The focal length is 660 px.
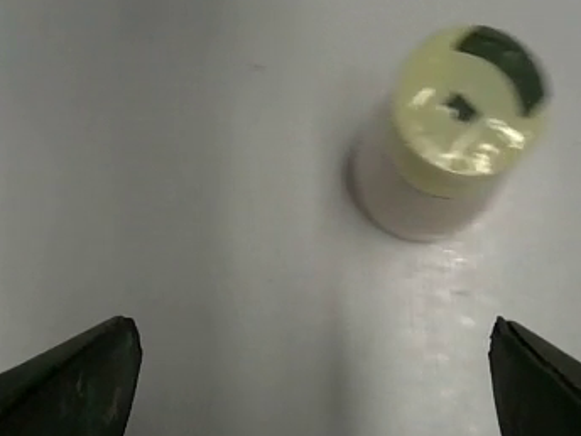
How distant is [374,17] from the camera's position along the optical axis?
31.3cm

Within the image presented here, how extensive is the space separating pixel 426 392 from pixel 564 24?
0.602ft

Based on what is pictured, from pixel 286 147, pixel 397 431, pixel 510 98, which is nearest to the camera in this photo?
pixel 510 98

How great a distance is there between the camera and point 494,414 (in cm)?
28.4

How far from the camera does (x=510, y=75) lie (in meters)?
0.196

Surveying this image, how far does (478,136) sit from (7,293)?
22.0cm

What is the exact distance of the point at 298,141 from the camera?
30.6cm

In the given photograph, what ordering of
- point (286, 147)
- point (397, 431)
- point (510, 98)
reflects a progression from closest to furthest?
point (510, 98)
point (397, 431)
point (286, 147)

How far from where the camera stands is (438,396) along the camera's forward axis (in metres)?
0.286

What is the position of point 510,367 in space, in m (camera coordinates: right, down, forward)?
(0.045, 0.030, 0.129)

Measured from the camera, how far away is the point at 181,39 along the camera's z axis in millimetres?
316

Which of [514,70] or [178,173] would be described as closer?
[514,70]

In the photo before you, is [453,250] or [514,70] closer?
[514,70]

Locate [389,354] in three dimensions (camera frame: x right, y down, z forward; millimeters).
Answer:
(44, 61, 290)

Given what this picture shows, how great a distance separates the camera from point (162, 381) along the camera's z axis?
294 mm

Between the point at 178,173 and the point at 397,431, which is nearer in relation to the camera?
the point at 397,431

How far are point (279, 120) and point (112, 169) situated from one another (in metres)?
0.079

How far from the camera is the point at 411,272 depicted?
0.295m

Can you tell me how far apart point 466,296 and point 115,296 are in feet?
0.517

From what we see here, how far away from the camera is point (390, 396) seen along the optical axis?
11.31 inches

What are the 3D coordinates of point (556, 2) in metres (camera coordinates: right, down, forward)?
(0.126, -0.102, 0.309)

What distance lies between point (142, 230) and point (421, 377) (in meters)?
0.141

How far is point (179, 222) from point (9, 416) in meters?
0.213
